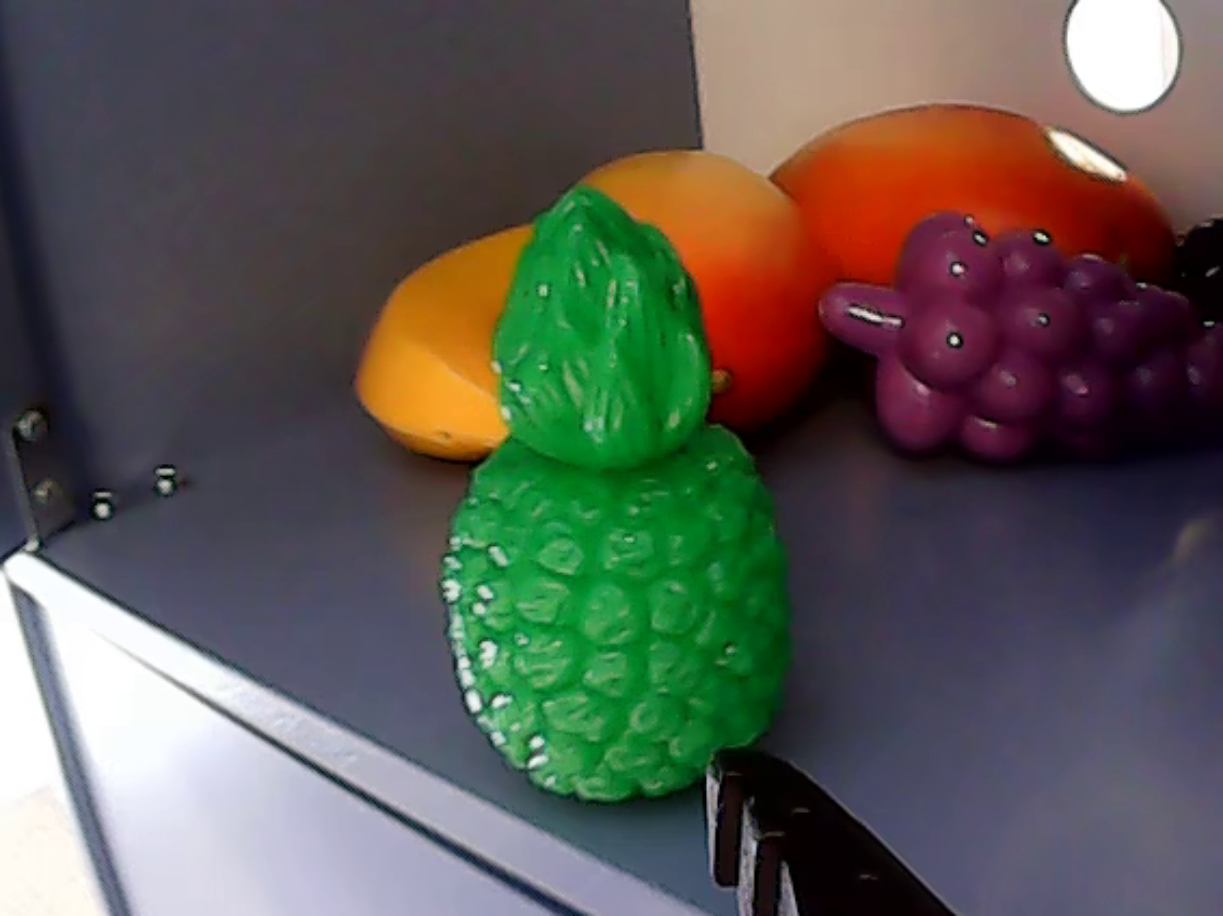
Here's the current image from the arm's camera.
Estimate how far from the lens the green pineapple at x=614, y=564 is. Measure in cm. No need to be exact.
15 cm.
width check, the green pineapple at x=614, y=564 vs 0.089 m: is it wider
No.
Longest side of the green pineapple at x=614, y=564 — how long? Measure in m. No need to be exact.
0.07 m.
